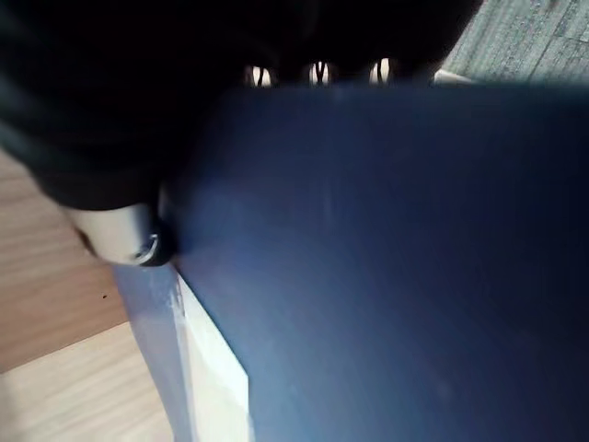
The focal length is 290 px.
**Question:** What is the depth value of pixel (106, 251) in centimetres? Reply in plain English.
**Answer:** Its depth is about 8.4 centimeters.

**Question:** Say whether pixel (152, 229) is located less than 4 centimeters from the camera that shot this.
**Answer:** No.

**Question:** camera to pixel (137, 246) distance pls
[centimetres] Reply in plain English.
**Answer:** Maybe 8.6 centimeters.

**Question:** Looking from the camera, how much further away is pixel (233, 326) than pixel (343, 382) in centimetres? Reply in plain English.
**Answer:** Something like 2.7 centimeters.

